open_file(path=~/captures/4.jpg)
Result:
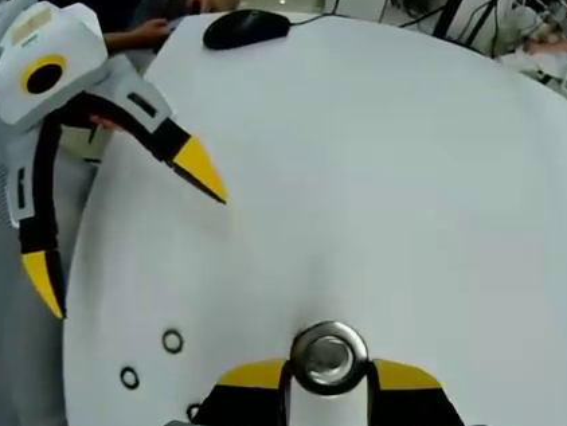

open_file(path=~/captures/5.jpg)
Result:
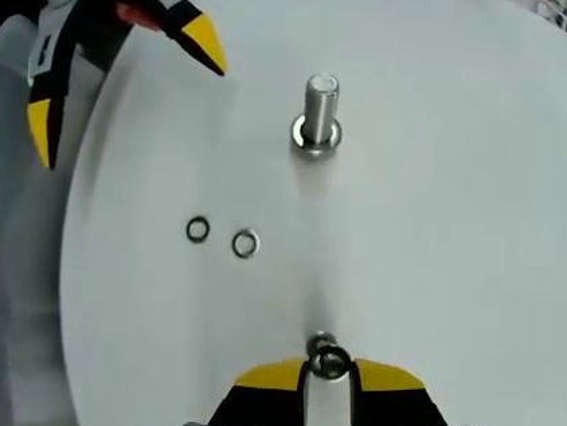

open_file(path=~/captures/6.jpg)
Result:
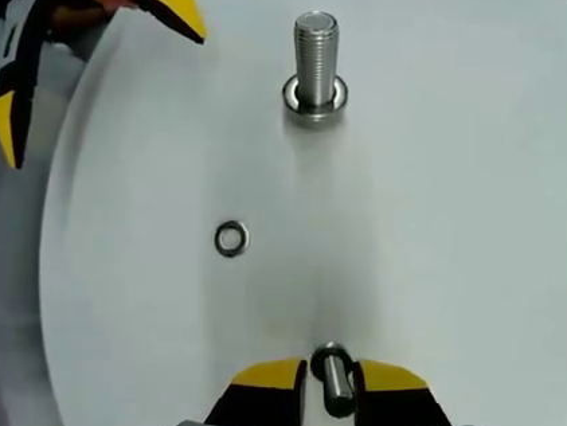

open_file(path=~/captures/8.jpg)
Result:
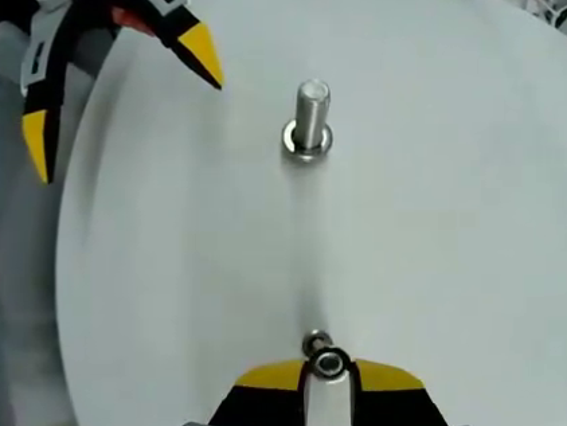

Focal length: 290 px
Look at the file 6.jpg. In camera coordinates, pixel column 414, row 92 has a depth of 0.165 m.
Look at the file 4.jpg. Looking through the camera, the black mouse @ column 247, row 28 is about 0.300 m away.
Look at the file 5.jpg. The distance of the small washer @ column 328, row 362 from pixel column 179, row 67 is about 0.286 m.
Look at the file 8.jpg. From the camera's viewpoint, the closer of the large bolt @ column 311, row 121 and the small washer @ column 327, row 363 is the small washer.
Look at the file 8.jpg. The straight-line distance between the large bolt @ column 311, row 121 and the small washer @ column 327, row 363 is 0.136 m.
